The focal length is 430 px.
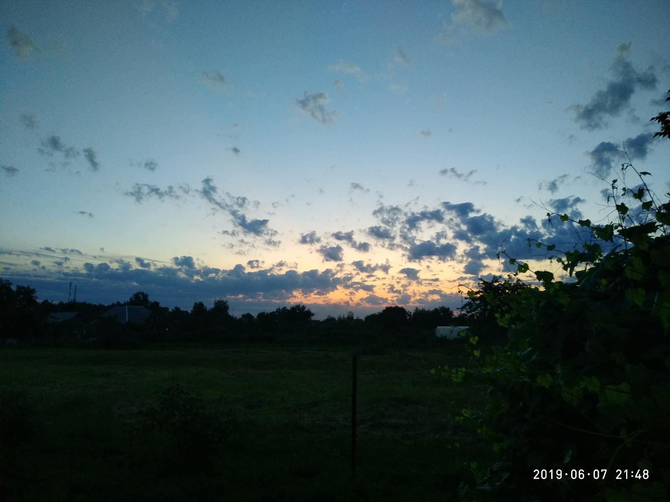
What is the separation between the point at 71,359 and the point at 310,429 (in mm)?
21192

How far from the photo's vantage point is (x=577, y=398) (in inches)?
56.5

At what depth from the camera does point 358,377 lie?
1557 centimetres

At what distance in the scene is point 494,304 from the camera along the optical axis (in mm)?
2287

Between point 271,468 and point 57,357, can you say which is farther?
point 57,357

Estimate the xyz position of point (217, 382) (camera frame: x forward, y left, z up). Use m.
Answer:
(13.75, 3.78, -4.26)

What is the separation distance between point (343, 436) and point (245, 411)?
3184 mm

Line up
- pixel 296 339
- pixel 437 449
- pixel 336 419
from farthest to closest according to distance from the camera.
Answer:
pixel 296 339
pixel 336 419
pixel 437 449

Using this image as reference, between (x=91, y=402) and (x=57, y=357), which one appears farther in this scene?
(x=57, y=357)

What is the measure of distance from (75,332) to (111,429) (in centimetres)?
3992

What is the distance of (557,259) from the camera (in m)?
2.21

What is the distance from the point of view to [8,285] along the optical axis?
37.3 m

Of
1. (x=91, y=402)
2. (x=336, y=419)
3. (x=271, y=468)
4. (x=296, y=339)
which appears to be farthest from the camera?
(x=296, y=339)

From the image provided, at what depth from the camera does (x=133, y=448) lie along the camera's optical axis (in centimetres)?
529

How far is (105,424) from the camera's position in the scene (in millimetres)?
7297

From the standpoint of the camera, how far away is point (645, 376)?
122 cm

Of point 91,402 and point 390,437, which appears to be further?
point 91,402

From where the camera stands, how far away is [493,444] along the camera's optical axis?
7.16ft

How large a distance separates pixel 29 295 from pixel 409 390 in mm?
39570

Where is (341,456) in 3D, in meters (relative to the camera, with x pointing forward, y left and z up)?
(5.86, -0.10, -2.83)

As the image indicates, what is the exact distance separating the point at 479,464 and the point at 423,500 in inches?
59.7

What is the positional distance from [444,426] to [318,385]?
19.8ft

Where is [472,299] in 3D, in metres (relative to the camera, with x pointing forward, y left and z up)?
(2.39, -0.77, -0.27)
